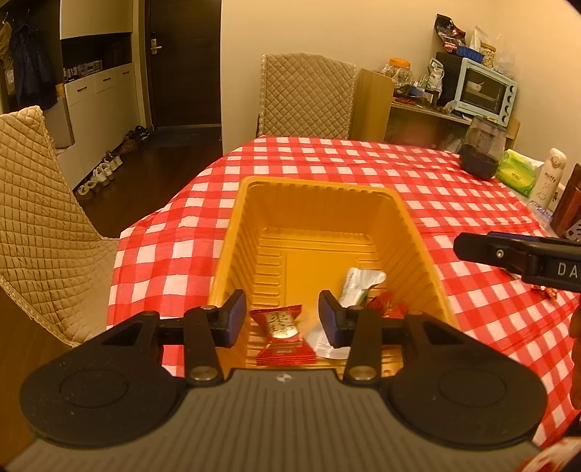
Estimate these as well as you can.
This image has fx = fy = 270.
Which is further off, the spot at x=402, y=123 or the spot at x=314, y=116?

the spot at x=402, y=123

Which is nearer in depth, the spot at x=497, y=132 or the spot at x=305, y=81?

the spot at x=497, y=132

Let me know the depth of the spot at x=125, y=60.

approx. 207.9 cm

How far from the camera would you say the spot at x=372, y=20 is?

approx. 104.7 cm

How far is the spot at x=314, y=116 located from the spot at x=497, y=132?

approx. 82.1 cm

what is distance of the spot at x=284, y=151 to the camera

approx. 59.2 cm

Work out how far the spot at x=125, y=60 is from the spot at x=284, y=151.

approx. 275.1 cm

